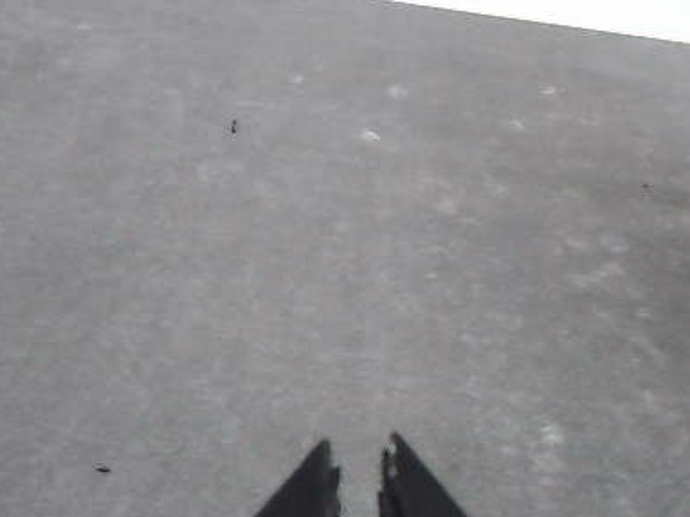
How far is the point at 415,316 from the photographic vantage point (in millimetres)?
337

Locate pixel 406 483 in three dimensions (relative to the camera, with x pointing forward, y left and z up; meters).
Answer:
(0.110, -0.008, -0.030)

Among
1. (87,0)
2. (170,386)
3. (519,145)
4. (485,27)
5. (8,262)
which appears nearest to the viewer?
(170,386)

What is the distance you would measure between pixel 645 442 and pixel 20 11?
1.588 ft

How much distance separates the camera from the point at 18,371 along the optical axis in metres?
0.281

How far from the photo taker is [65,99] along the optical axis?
1.508 ft

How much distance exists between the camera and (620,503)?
0.268 metres

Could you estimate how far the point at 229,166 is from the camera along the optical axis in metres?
0.422

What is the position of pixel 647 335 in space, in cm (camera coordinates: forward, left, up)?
(34.7, -12.9, -3.3)

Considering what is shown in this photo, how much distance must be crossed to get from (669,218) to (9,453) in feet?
1.124

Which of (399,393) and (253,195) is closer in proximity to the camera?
(399,393)

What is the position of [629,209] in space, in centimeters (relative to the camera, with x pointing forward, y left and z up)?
(44.0, -15.4, 2.6)

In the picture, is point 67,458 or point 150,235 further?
point 150,235

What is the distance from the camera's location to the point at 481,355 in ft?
1.057

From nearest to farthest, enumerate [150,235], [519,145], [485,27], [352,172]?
[150,235]
[352,172]
[519,145]
[485,27]

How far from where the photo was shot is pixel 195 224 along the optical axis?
14.67 inches

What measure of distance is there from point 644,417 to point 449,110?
0.886 ft

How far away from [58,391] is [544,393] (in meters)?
0.174

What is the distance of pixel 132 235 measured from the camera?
0.359m

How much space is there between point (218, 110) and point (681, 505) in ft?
1.058

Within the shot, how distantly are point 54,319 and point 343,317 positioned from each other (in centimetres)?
10.9

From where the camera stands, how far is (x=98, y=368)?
0.287 meters

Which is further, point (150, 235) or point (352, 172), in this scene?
point (352, 172)
